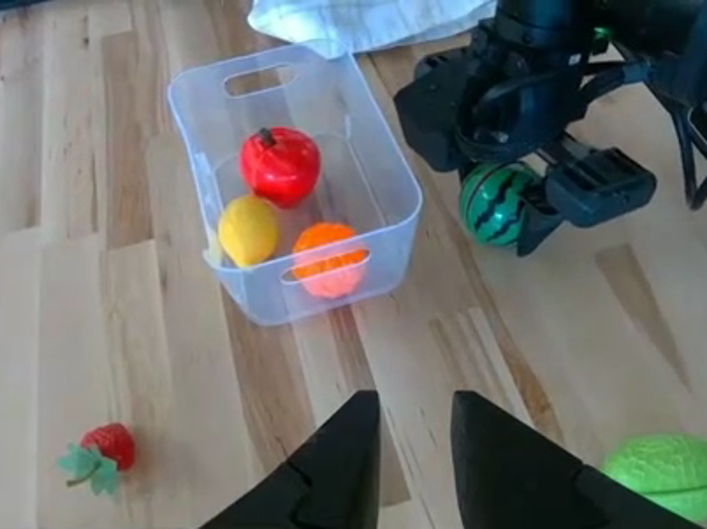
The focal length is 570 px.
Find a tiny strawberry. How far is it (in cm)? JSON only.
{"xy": [94, 459], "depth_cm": 33.1}
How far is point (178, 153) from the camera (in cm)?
49.4
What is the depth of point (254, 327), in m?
0.404
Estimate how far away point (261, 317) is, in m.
0.384
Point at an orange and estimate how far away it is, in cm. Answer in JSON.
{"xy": [331, 275], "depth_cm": 36.2}
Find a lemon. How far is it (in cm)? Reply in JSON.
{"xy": [247, 227], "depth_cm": 38.8}
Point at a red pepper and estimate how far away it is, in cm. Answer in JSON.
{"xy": [282, 164], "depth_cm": 40.7}
